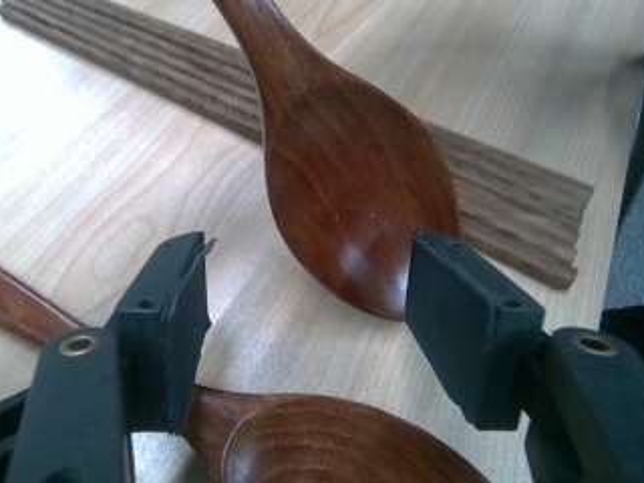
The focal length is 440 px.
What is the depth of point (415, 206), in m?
0.093
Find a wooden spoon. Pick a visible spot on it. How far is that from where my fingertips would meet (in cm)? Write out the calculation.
Where the fingertips would meet: at (302, 270), depth: about 11.4 cm
Wooden spoon: at (359, 182), depth: about 9.6 cm
Forward = object depth - fingertip depth = 9.6 - 11.4 = -1.8 cm
Right of the fingertips: about 1.1 cm
Down from the fingertips: about -2.0 cm
Total distance = sqrt(forward^2 + right^2 + down^2) = sqrt((-1.8)^2 + 1.1^2 + (-2.0)^2) = 2.9 cm
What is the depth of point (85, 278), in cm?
12.7
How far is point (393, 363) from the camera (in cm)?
11.7
